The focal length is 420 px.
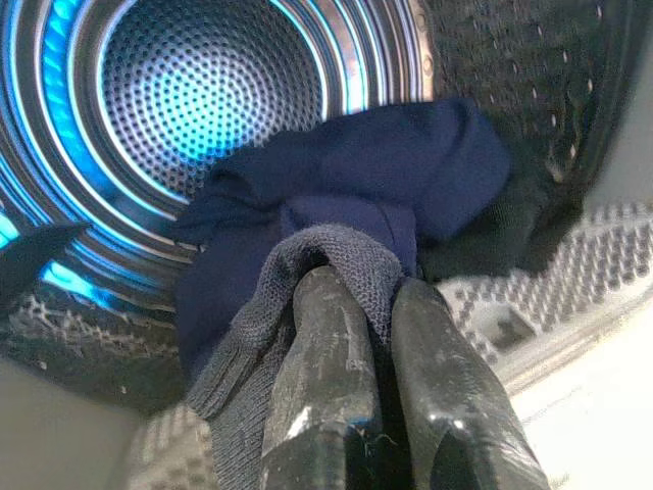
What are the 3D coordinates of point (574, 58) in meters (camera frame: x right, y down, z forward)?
(0.213, -0.158, 0.358)

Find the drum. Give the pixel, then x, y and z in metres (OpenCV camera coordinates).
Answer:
(204, 111), at (-0.177, -0.182, 0.584)

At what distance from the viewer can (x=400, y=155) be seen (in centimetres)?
22.6

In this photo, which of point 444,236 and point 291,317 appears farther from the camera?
point 444,236

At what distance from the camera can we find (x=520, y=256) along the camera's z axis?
8.54 inches

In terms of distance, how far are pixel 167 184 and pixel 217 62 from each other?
0.597ft

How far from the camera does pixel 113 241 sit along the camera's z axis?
536mm

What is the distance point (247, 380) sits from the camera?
103 millimetres

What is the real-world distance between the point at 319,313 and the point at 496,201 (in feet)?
0.642

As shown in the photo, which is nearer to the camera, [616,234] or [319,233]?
[319,233]

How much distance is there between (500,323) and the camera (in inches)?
8.28

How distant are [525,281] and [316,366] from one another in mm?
200

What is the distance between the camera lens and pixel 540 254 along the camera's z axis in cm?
21.7

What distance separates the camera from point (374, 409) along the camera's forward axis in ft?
0.182

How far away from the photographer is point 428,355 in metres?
0.061

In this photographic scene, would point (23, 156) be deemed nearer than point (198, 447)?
No

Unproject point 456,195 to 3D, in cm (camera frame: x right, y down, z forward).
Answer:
(6.8, -2.4, 22.3)

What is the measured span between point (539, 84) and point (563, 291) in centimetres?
30.5
